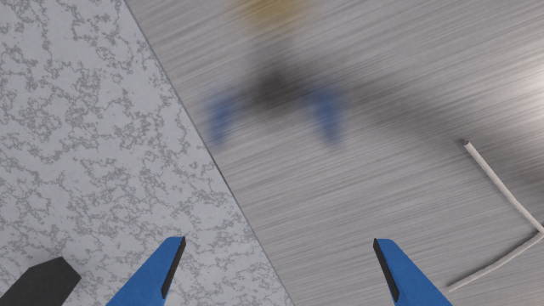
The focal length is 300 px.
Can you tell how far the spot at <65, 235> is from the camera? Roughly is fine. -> The spot at <65, 235> sits about 129 centimeters away.
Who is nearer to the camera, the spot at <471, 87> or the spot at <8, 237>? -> The spot at <471, 87> is closer.
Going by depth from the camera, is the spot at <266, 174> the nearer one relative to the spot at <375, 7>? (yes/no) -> no
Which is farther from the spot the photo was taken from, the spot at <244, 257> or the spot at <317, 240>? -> The farther one is the spot at <244, 257>.
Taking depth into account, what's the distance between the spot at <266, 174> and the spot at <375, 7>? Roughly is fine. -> About 10 centimeters.
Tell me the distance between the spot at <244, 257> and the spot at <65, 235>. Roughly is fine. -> About 79 centimeters apart.
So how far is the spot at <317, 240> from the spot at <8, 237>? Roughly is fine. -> Estimated: 165 centimeters.
